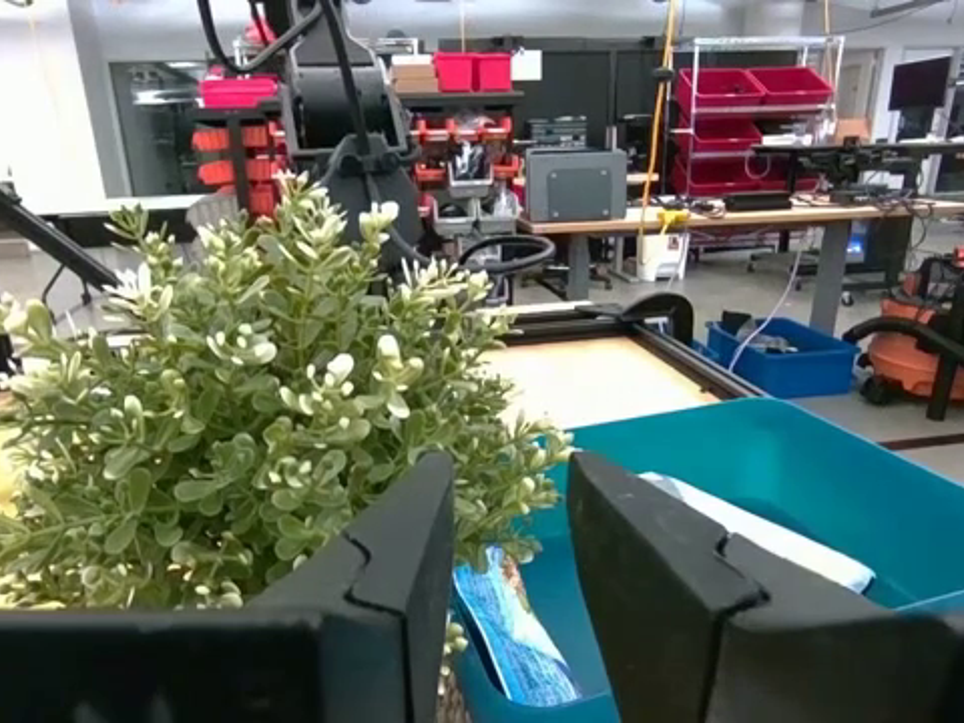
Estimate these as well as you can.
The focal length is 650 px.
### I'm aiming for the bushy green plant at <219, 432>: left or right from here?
The bushy green plant at <219, 432>? left.

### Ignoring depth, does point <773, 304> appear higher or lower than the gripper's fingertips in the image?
Point <773, 304> is higher in the image.

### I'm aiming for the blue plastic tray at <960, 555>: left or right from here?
The blue plastic tray at <960, 555>? right.

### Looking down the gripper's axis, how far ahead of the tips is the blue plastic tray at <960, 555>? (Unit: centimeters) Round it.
Roughly 16 cm.

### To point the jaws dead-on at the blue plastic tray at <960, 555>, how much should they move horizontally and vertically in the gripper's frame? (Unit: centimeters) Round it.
Shift 23 cm right and 14 cm down.

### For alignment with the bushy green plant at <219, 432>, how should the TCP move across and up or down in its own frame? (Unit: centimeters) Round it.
Move 7 cm left and 2 cm down.

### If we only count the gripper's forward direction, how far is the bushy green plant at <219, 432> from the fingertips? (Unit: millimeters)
Approx. 56 mm.

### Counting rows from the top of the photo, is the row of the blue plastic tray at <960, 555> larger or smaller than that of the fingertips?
The row number is larger for the blue plastic tray at <960, 555>.

